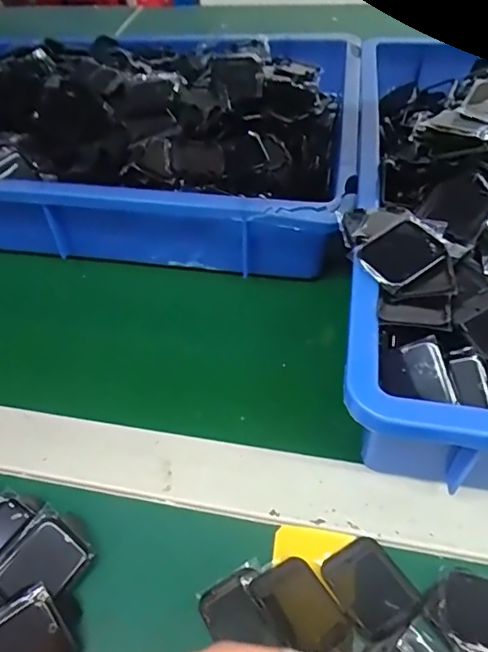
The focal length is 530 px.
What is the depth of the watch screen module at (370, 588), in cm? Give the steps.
Opposite edges: (343, 547), (403, 625)
True size: about 4.6 cm
Size in the image = sqrt((403 - 343)^2 + (625 - 547)^2) = 98 px
Depth = focal length * true size / size in the image = 530 * 4.6 / 98 = 24.9 cm
